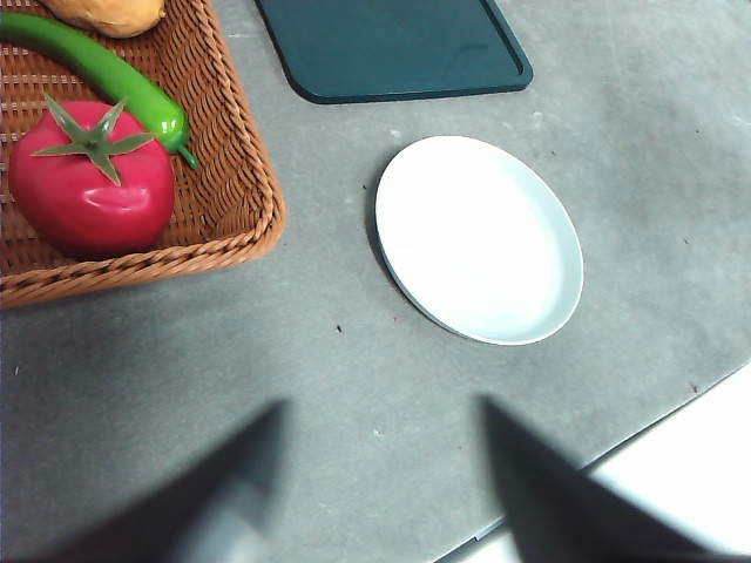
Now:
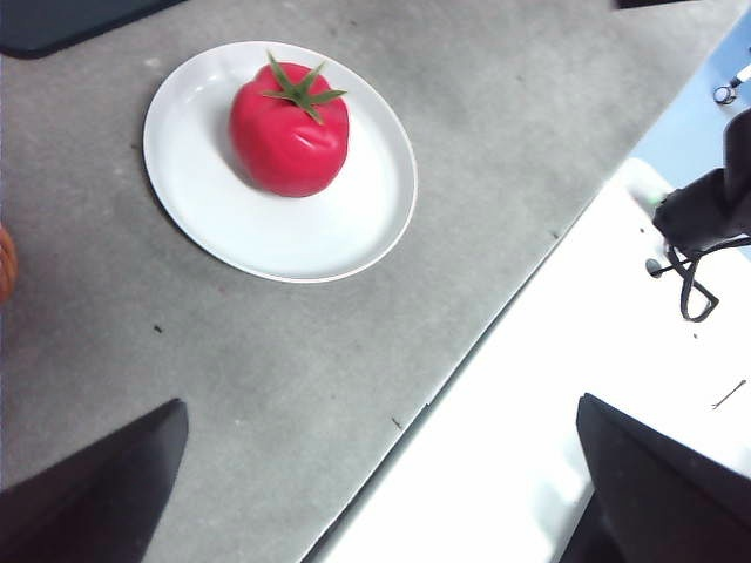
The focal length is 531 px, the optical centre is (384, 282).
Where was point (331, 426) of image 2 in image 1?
[451, 473]
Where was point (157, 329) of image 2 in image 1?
[339, 328]
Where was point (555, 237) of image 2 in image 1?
[694, 390]
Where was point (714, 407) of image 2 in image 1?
out of view
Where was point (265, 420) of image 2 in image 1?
[398, 442]
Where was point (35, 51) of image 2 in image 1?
[319, 97]
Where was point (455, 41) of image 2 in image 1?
[635, 193]
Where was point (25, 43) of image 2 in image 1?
[315, 90]
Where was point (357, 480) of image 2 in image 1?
[461, 534]
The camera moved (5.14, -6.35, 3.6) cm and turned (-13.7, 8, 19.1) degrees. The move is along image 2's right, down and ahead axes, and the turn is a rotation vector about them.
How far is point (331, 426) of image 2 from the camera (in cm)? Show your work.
Match in image 1: (451, 473)
Lens distortion: small
Without the rotation = (451, 473) rotated by (13.7, -8, -19.1) degrees = (411, 321)
Shift in y = 321 - 426 = -105 px
Pixels from centre = 321 - 282 = 39 px
Depth = (focal length * move down - pixels from centre * move ahead) / shift = (531 * (-6.35) - 39 * 3.6) / (-105) = (-3371.85 - 140.4) / (-105) = -3512.25 / (-105) = 33.5 cm
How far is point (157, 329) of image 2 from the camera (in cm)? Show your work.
Match in image 1: (339, 328)
Lens distortion: small
Without the rotation = (339, 328) rotated by (13.7, -8, -19.1) degrees = (260, 227)
Shift in x = 260 - 157 = 103 px
Pixels from centre = 260 - 384 = -124 px
Depth = (focal length * move right - pixels from centre * move ahead) / shift = (531 * 5.14 - (-124) * 3.6) / 103 = (2729.34 - (-446.4)) / 103 = 3175.74 / 103 = 30.8 cm
